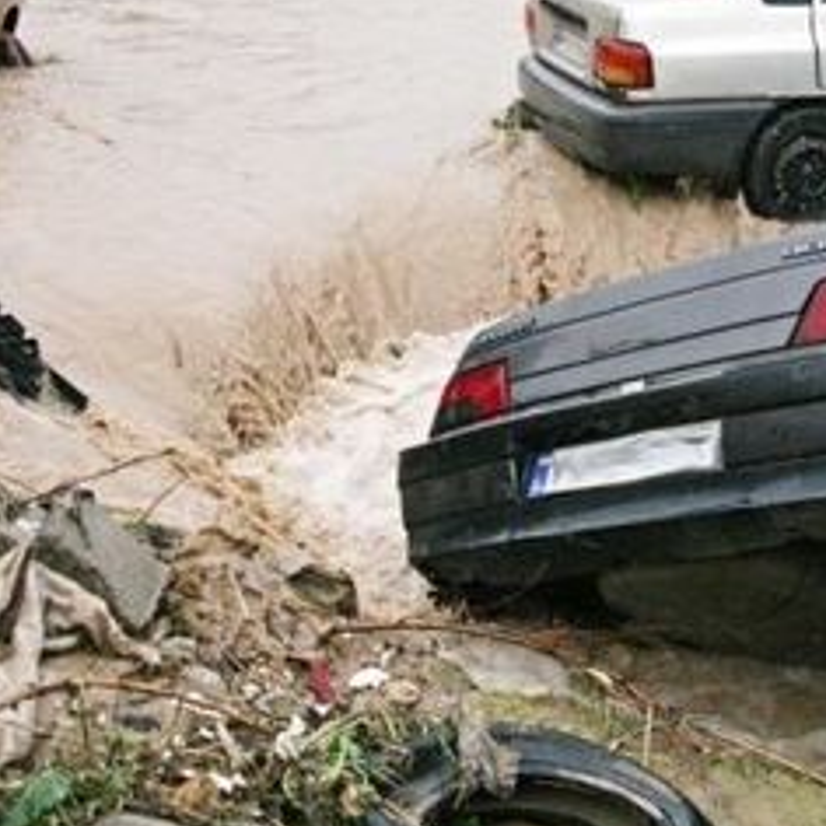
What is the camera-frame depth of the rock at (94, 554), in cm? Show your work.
Opposite edges: (45, 507), (163, 602)
True size across the line of sight ≈ 33.7 cm
Size in pixels = √((163 - 45)² + (602 - 507)²) = 151 px
Focal length ≈ 1790 px
Distance = focal length × true size / size in pixels = 1790 × 33.7 / 151 = 399.5 cm
